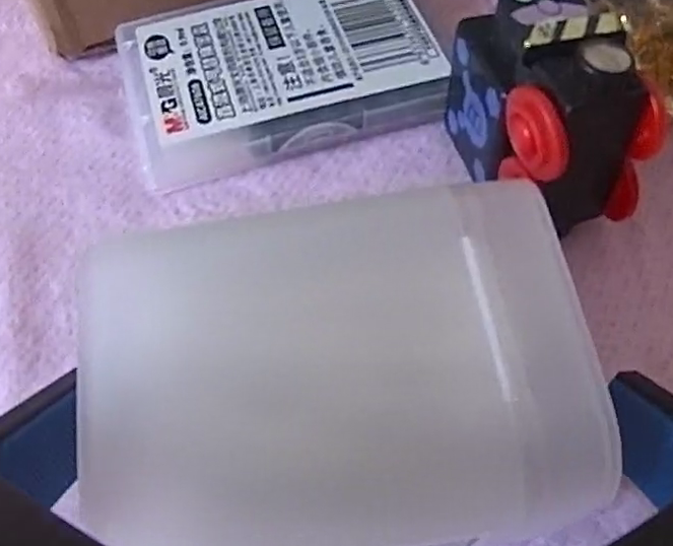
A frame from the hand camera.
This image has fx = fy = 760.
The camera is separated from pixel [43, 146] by 190 millimetres.
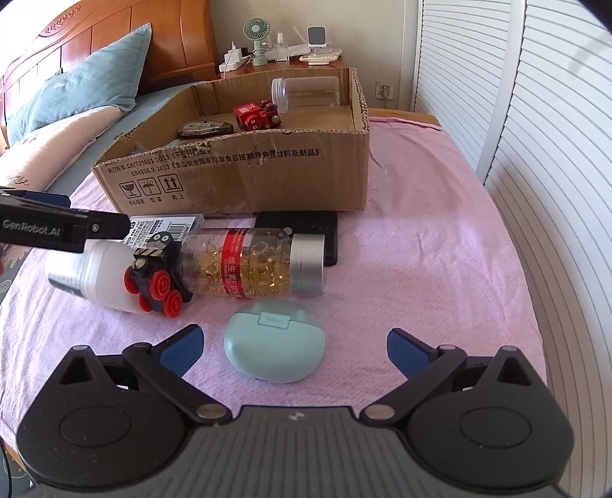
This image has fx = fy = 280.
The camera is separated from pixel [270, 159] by 199 millimetres.
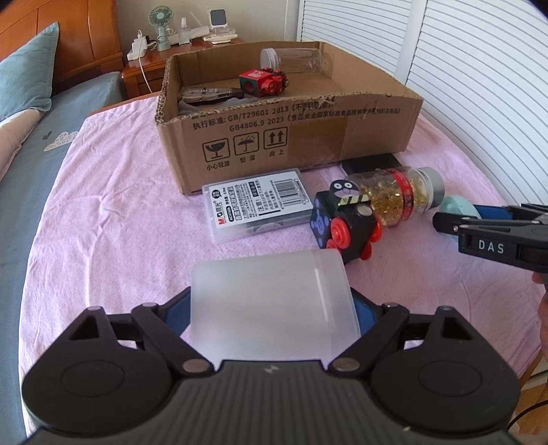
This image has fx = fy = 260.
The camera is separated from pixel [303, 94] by 316 millimetres.
